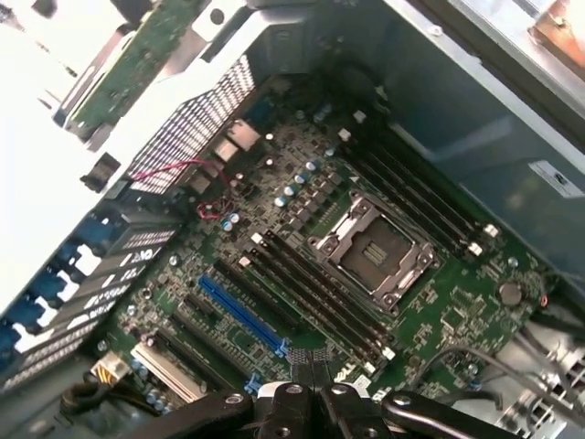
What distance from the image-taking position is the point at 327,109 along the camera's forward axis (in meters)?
0.312

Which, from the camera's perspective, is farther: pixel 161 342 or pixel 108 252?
pixel 161 342

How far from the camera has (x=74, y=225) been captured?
169 mm

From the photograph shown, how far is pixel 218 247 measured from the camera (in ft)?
1.051

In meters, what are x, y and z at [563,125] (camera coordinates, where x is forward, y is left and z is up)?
(0.168, -0.128, 0.046)

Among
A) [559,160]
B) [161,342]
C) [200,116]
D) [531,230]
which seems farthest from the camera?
[161,342]

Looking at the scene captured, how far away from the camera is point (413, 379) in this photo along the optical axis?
1.043 ft

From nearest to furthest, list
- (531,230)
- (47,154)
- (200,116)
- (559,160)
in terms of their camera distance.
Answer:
(559,160), (200,116), (531,230), (47,154)

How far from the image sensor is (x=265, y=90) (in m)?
0.301

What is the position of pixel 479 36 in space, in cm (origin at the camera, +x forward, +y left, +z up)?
(16.7, -8.8, 8.8)

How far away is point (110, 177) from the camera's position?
16.9 cm

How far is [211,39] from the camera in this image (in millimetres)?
184

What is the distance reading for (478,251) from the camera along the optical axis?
299 mm

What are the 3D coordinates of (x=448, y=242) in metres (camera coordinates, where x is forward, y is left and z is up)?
(0.313, -0.137, -0.017)

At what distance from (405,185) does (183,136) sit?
0.627ft

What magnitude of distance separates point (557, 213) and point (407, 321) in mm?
144

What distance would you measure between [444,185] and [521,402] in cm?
21.5

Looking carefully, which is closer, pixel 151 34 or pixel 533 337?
pixel 151 34

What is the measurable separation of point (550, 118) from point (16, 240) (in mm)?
423

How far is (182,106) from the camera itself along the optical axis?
174 millimetres

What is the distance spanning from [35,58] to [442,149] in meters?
0.372

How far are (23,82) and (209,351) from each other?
0.302 meters

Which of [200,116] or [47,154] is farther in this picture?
[47,154]
